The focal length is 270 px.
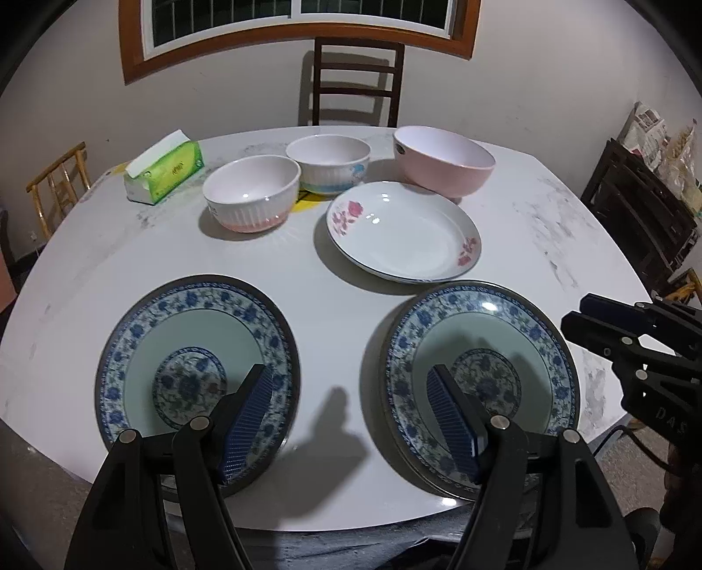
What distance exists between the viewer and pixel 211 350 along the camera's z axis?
201 mm

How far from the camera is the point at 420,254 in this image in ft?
0.940

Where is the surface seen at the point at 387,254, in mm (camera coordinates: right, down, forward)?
(40, -46, 282)

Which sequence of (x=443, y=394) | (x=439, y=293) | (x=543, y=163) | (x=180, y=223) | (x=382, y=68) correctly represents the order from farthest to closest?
1. (x=543, y=163)
2. (x=382, y=68)
3. (x=180, y=223)
4. (x=439, y=293)
5. (x=443, y=394)

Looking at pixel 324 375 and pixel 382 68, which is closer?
pixel 324 375

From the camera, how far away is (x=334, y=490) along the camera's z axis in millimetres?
150

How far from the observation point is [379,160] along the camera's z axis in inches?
16.96

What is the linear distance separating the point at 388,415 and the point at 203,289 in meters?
0.192

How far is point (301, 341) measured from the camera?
0.218 meters

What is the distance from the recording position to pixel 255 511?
0.441 ft

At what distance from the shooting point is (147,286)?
0.794 ft

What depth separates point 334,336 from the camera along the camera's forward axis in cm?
22.3

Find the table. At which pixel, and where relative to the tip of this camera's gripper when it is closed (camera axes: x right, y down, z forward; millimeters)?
(548, 246), offset (306, -114, 197)

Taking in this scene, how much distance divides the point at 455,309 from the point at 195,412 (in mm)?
236

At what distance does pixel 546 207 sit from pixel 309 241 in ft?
1.515

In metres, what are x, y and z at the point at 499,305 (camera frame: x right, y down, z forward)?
(0.145, 0.007, 0.235)

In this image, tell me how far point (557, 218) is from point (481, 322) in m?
0.364

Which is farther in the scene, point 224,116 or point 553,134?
point 553,134
